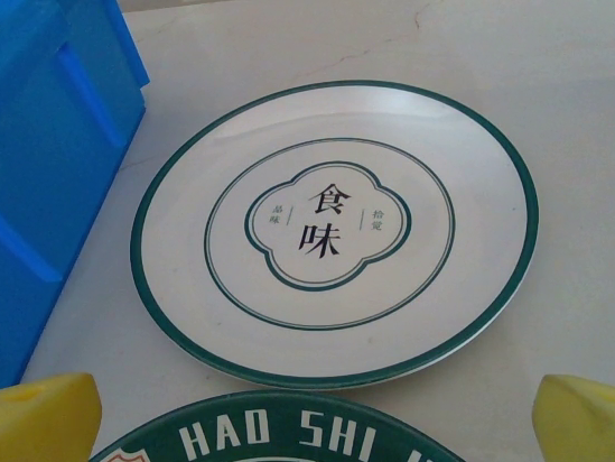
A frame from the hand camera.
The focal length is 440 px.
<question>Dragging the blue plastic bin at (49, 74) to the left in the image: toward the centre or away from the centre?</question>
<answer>away from the centre</answer>
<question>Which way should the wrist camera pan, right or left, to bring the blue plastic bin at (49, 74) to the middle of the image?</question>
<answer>left</answer>
